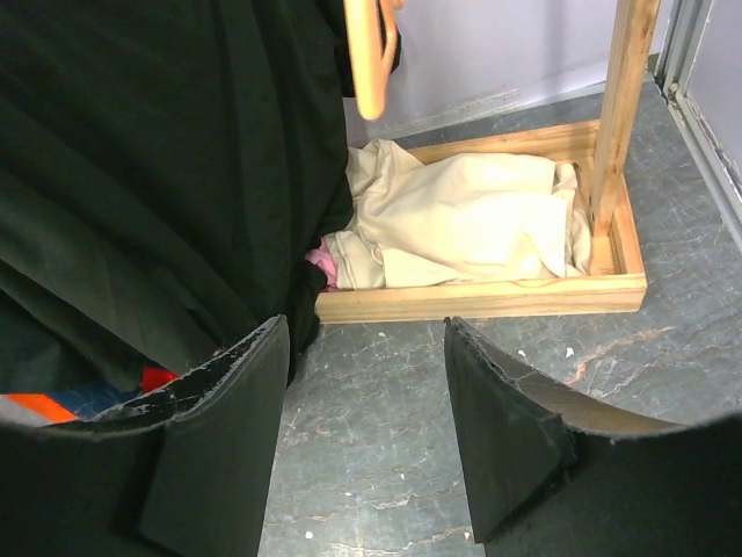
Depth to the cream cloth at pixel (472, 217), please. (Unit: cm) Estimated at 49.4 centimetres.
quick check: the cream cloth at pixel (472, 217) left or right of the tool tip From what I can see, right.
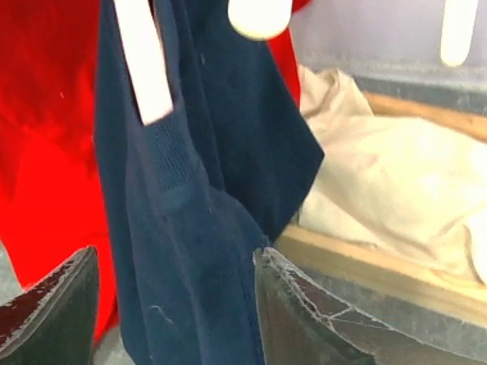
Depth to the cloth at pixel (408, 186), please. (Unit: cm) Estimated at 51.1 centimetres.
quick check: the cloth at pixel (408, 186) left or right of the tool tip From what I can see, right.
